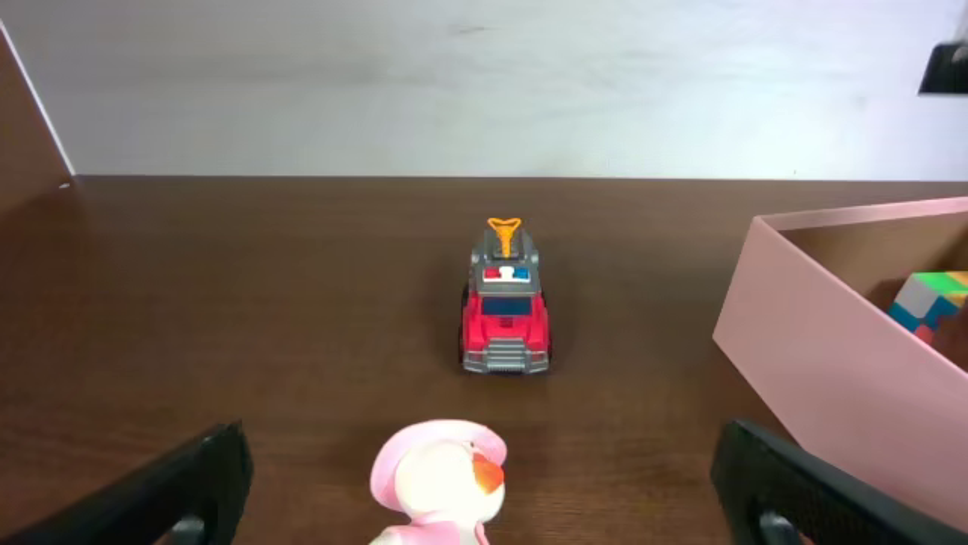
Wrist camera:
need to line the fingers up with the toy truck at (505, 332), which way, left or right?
Right.
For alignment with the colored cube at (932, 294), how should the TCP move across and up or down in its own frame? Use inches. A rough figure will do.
Right: 12 in, down: 3 in.
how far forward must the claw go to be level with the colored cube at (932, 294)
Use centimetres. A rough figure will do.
22 cm.
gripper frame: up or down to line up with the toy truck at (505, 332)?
Down.
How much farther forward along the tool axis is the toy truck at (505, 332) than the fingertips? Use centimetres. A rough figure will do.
20 cm.
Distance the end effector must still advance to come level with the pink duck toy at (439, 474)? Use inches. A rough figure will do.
4 in.
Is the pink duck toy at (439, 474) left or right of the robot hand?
Left.
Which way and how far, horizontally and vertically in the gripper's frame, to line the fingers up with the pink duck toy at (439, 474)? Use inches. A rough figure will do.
Left: 1 in, down: 4 in.
